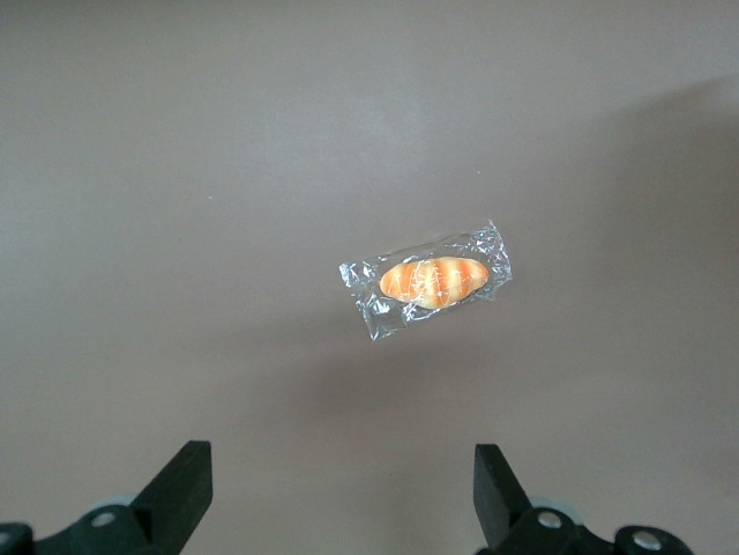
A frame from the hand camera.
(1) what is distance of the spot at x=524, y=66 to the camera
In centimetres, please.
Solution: 53.2 cm
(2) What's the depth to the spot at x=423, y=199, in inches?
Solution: 21.8 in
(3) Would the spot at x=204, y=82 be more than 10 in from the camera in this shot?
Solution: yes
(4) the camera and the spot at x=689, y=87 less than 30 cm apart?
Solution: no
